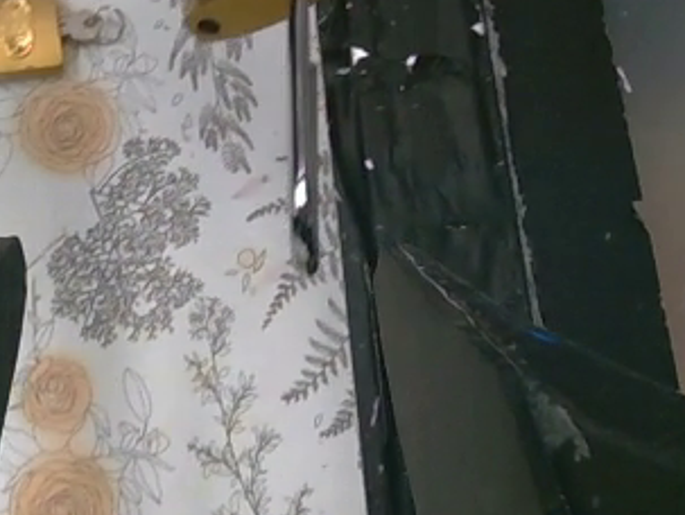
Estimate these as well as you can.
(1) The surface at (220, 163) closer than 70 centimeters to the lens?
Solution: yes
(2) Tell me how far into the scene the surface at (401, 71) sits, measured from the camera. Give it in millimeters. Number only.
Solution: 385
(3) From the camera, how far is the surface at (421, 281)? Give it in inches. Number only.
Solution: 4.9
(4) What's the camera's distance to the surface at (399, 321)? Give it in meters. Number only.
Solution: 0.133
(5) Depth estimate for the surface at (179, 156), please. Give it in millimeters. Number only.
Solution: 355
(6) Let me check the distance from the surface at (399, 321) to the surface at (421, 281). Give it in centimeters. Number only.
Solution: 1.1
